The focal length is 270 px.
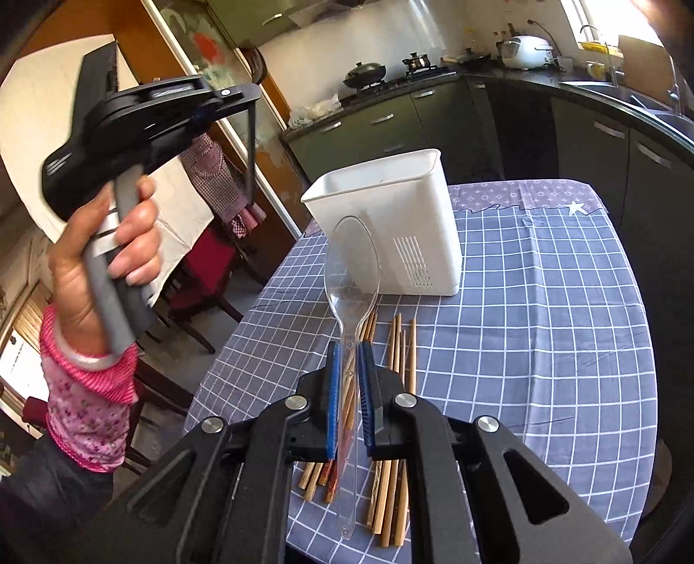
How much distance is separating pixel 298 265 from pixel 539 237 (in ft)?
1.33

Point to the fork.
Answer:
(250, 152)

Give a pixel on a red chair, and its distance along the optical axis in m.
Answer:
[208,264], 1.272 m

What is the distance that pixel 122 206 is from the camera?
121mm

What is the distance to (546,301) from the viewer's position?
9.00 inches

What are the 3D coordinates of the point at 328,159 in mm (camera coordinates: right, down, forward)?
(-112, -864, 1669)

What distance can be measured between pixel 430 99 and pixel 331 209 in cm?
162.5

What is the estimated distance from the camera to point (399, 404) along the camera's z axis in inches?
3.02

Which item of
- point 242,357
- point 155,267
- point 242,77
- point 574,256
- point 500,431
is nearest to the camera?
point 500,431

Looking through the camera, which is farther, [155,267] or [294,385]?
[294,385]

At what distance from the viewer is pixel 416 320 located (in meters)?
0.30

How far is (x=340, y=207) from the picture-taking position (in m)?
0.25

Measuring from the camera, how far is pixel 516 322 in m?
0.23

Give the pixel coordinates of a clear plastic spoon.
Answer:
[352,264]

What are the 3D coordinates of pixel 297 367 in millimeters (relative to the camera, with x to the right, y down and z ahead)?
(-61, 103, 327)

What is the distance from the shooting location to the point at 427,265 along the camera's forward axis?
0.884 ft

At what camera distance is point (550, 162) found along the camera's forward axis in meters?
0.79

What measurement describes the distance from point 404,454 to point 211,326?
7.016 feet

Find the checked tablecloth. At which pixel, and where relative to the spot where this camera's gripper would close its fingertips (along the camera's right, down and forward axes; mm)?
(541, 347), offset (188, 22, 72)

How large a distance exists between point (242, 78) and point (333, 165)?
0.91m

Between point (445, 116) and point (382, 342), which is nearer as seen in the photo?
point (382, 342)

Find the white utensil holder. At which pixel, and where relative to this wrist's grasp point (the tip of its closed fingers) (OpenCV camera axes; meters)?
[390, 216], offset (0.041, -0.100, 0.108)
